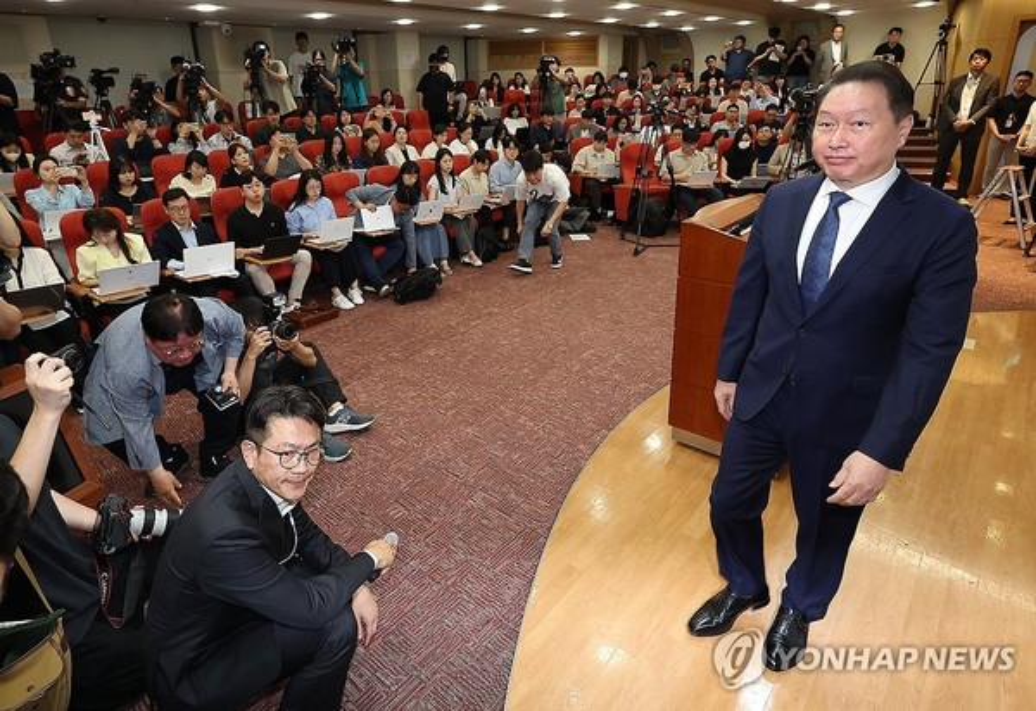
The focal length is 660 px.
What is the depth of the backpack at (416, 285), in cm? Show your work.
Edges: (391, 296), (442, 277)
Actual span ~ 41.8 cm
Span in the image = sqrt((442 - 391)**2 + (296 - 277)**2) = 54 px
Distance from the camera = focal length * actual span / span in the image = 660 * 41.8 / 54 = 510.9 cm
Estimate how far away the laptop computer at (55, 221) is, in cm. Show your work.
Edges: (71, 209), (46, 240)
Actual span ~ 26.7 cm
Span in the image = sqrt((71 - 46)**2 + (240 - 209)**2) = 40 px
Distance from the camera = focal length * actual span / span in the image = 660 * 26.7 / 40 = 440.6 cm
